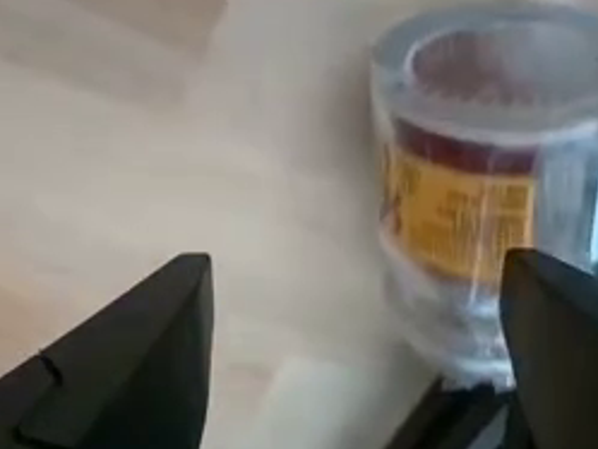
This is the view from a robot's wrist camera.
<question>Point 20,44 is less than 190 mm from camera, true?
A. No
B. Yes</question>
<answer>B</answer>
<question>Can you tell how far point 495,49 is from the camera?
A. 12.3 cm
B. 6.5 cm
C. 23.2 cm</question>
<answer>A</answer>
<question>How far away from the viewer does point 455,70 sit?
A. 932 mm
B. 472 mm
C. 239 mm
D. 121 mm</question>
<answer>D</answer>
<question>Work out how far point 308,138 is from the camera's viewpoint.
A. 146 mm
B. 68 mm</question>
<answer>A</answer>
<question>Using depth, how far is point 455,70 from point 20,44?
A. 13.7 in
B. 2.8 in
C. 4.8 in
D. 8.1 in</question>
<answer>B</answer>
